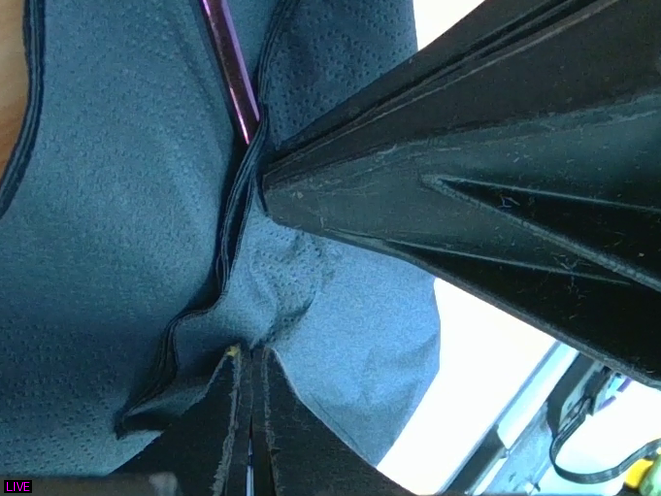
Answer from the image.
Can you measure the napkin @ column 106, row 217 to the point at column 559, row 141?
0.069 metres

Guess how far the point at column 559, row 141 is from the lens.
0.088 metres

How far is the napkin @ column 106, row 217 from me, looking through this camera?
0.102 metres

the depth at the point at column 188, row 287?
0.122 metres

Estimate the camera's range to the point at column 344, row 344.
0.172 metres

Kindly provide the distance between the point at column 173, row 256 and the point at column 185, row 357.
0.023 metres

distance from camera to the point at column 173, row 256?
0.116 metres

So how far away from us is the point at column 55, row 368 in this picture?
0.105 metres

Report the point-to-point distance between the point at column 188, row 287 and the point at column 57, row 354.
0.028 metres

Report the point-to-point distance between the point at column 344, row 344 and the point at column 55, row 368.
0.084 metres

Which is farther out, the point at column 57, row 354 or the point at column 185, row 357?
the point at column 185, row 357

